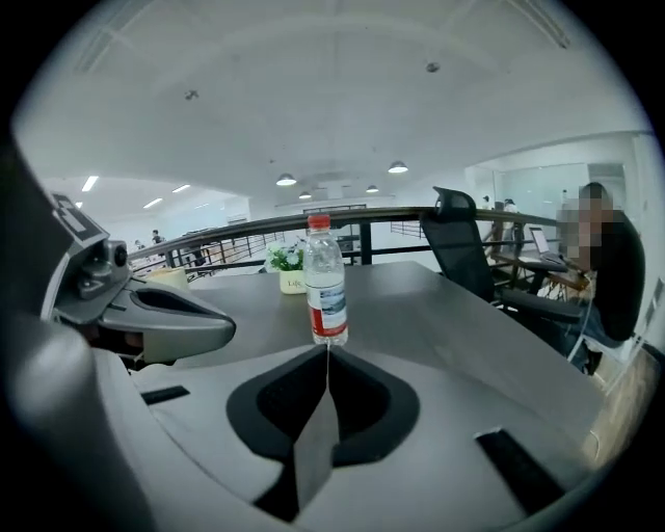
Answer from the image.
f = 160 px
Depth to the bottle at (324, 280), please.
A: 4 in
B: 8 in
C: 15 in
Answer: B: 8 in
Where along the depth axis is point (217, 329), counting from the camera?
A: 18 in
B: 39 in
C: 8 in
D: 4 in
Answer: D: 4 in
Can you measure point (286, 140) to the bottle at (324, 280)?
A: 96 in
B: 165 in
C: 284 in
Answer: B: 165 in
what depth is point (271, 343) at
A: 24 in
B: 11 in
C: 16 in
D: 7 in
Answer: B: 11 in
